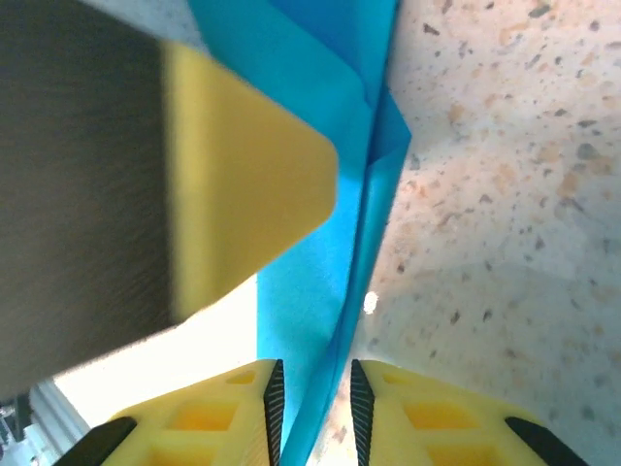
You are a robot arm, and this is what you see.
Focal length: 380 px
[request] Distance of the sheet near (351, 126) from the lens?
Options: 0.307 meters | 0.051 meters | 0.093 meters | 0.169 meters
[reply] 0.093 meters
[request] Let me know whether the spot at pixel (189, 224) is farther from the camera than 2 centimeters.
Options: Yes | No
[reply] Yes
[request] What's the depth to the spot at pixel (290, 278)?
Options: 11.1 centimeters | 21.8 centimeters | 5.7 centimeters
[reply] 11.1 centimeters
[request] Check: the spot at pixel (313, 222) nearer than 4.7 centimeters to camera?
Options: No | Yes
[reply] No
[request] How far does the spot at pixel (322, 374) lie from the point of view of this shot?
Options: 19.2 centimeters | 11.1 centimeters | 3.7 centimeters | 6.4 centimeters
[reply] 11.1 centimeters
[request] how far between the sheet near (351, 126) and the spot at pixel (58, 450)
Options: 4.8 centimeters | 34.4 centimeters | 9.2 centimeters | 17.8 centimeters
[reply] 34.4 centimeters
